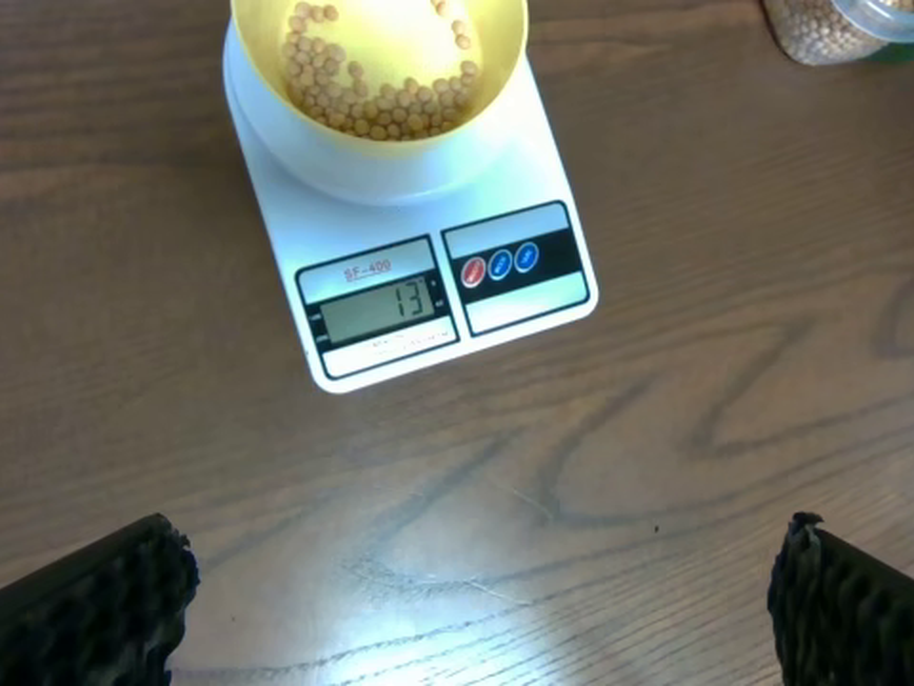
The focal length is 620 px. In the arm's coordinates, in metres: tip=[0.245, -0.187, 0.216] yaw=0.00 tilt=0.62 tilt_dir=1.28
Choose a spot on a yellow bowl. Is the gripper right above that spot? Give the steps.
Yellow bowl: at (376, 29)
Where the gripper would land: (393, 467)
Gap right in the picture ≈ -0.019 m
Gap up in the picture ≈ 0.205 m
Picture right, in the arm's axes = (cos(yaw), sin(yaw)) = (cos(0.00), sin(0.00)) = (1.000, 0.000)
Picture up, in the arm's axes = (-sin(yaw), cos(yaw)) = (0.000, 1.000)
Move = gap right × picture right + gap up × picture up = -0.019 × (1.000, 0.000) + 0.205 × (0.000, 1.000) = (-0.019, 0.205) m
Goal = tip + move = (0.245, -0.187) + (-0.019, 0.205) = (0.226, 0.018) m
Distance to move = √((-0.019)² + 0.205²) = 0.206 m
Lined up (within 0.02 m)? 0.206 ≥ 0.02, so no
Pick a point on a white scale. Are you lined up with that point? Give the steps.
White scale: at (448, 275)
Where the gripper would land: (393, 467)
Gap right in the picture ≈ 0.022 m
Gap up in the picture ≈ 0.095 m
Picture right, in the arm's axes = (cos(yaw), sin(yaw)) = (cos(0.00), sin(0.00)) = (1.000, 0.000)
Picture up, in the arm's axes = (-sin(yaw), cos(yaw)) = (0.000, 1.000)
Move = gap right × picture right + gap up × picture up = 0.022 × (1.000, 0.000) + 0.095 × (0.000, 1.000) = (0.022, 0.095) m
Goal = tip + move = (0.245, -0.187) + (0.022, 0.095) = (0.267, -0.092) m
Distance to move = √(0.022² + 0.095²) = 0.098 m
Lined up (within 0.02 m)? 0.098 ≥ 0.02, so no
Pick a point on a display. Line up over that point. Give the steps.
Display: at (379, 307)
Where the gripper would land: (393, 467)
Gap right in the picture ≈ -0.011 m
Gap up in the picture ≈ 0.077 m
Picture right, in the arm's axes = (cos(yaw), sin(yaw)) = (cos(0.00), sin(0.00)) = (1.000, 0.000)
Picture up, in the arm's axes = (-sin(yaw), cos(yaw)) = (0.000, 1.000)
Move = gap right × picture right + gap up × picture up = -0.011 × (1.000, 0.000) + 0.077 × (0.000, 1.000) = (-0.011, 0.077) m
Goal = tip + move = (0.245, -0.187) + (-0.011, 0.077) = (0.234, -0.110) m
Distance to move = √((-0.011)² + 0.077²) = 0.078 m
Already lined up (within 0.02 m)? 0.078 ≥ 0.02, so no
